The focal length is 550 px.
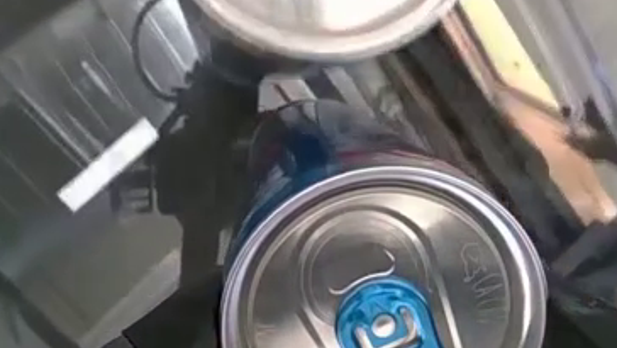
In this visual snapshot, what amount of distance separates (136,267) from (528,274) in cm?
16.8

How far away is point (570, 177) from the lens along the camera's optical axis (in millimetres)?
224

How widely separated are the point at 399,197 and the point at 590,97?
17.9cm

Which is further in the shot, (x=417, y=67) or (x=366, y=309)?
(x=417, y=67)

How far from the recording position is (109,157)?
0.683 feet

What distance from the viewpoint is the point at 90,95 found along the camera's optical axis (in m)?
0.204

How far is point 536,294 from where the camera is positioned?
0.272 feet

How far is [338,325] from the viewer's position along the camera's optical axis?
0.271ft

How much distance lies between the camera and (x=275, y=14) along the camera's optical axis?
0.260 ft

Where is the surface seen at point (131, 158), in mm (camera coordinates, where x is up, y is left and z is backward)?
(6, 68, -210)

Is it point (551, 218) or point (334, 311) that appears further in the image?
point (551, 218)

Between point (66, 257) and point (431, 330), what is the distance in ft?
0.560

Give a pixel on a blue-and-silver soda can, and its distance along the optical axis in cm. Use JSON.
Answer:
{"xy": [385, 335], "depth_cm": 8.2}

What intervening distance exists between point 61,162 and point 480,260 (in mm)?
171

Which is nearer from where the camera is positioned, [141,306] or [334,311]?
[334,311]

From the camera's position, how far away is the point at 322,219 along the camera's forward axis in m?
0.082

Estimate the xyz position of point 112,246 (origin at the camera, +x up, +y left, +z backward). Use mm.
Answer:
(-29, 77, -213)

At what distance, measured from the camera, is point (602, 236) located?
0.223 metres
